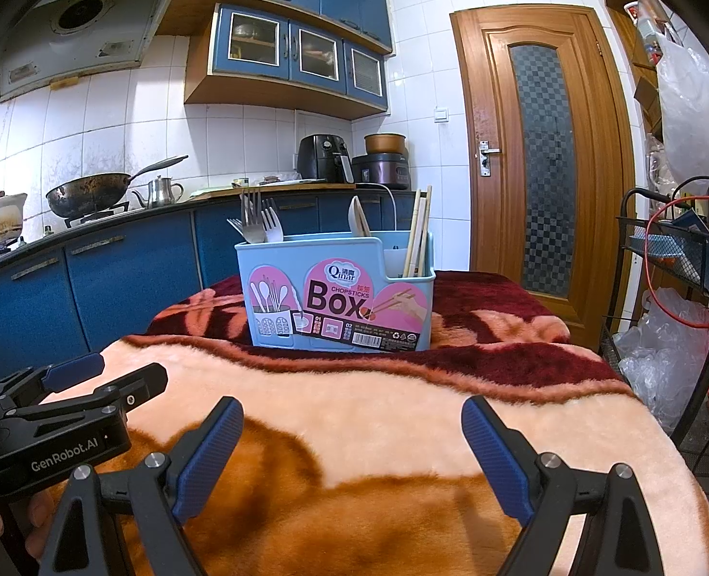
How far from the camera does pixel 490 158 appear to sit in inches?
47.95

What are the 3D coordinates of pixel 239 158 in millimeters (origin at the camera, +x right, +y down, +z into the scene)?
(-555, -649, 1279)

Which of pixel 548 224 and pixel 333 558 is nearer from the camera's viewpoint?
pixel 333 558

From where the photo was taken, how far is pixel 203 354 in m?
0.28

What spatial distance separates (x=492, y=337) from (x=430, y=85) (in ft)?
5.37

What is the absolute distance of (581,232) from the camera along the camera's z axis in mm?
1055

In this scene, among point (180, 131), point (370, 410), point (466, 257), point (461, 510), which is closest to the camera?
point (461, 510)

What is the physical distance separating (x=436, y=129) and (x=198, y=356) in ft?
5.34

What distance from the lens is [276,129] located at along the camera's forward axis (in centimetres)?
139.6

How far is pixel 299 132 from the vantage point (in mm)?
1499

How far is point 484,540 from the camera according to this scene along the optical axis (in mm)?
87

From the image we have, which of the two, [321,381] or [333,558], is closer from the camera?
[333,558]

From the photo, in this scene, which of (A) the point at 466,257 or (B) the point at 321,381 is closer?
(B) the point at 321,381

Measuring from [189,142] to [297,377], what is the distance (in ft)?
4.34

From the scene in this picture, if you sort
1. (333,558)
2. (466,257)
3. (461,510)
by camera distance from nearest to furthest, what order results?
(333,558), (461,510), (466,257)

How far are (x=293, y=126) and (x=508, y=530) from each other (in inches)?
69.48

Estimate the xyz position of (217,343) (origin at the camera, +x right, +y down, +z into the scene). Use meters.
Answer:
(-0.151, 0.059, 0.298)

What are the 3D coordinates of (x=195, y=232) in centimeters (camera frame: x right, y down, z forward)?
(-44.2, -16.5, 73.7)

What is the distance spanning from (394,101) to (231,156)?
3.314 ft

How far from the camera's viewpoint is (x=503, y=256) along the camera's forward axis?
51.78 inches

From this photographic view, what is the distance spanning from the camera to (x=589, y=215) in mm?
1013

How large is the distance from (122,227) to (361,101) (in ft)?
4.43

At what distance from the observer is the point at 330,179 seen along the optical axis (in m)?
1.31
